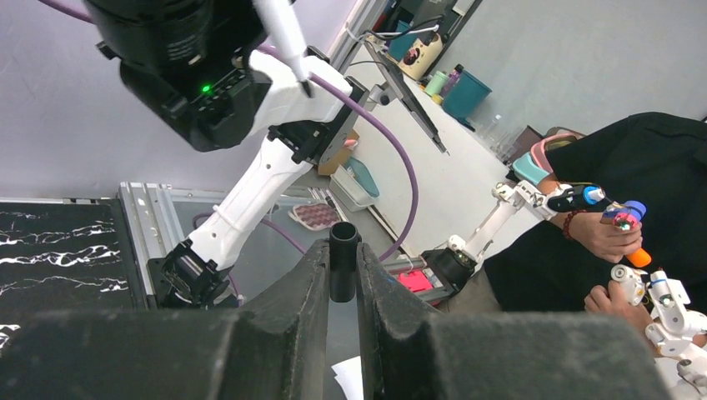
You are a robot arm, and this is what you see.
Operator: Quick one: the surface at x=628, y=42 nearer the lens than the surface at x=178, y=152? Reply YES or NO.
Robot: NO
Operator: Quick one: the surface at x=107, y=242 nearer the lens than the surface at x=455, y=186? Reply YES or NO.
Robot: YES
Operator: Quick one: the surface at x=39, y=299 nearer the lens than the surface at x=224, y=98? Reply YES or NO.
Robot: NO
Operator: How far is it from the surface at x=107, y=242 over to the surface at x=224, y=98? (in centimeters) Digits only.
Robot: 52.3
